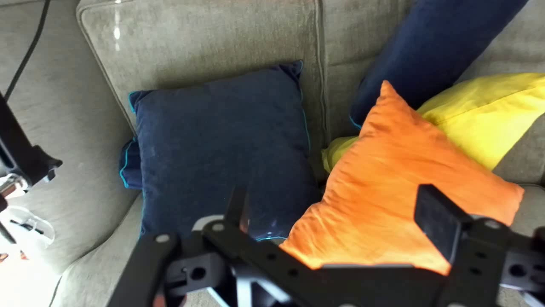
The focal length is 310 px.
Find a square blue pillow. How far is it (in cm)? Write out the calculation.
Position in the image: (225, 149)
Edge pixels: (141, 173), (309, 147)
Size in pixels = √((309 − 141)² + (173 − 147)²) = 170 px
Actual size ≈ 37.1 cm
Depth = focal length × actual size / size in pixels = 310 × 37.1 / 170 = 67.7 cm
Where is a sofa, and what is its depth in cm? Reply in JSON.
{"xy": [199, 46], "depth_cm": 73.9}
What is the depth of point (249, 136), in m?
0.639
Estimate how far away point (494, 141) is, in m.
0.560
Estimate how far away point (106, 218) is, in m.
0.872
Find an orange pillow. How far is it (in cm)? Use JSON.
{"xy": [396, 183], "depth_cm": 49.2}
